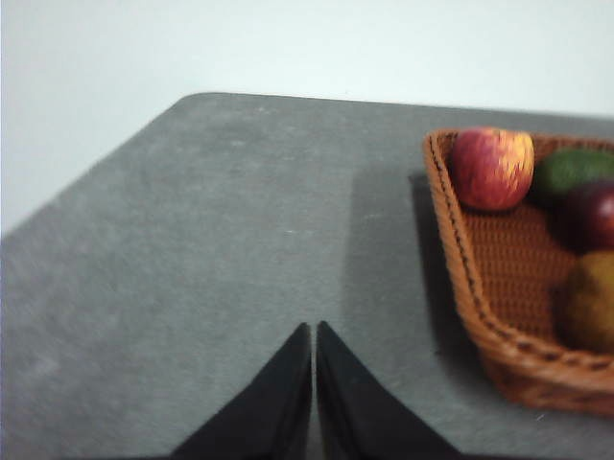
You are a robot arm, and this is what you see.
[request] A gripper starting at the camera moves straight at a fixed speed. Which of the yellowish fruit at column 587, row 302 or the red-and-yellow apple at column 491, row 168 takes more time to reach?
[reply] the red-and-yellow apple
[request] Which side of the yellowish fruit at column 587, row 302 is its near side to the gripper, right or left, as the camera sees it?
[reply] left
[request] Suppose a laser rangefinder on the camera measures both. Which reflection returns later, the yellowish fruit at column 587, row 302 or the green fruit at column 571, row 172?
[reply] the green fruit
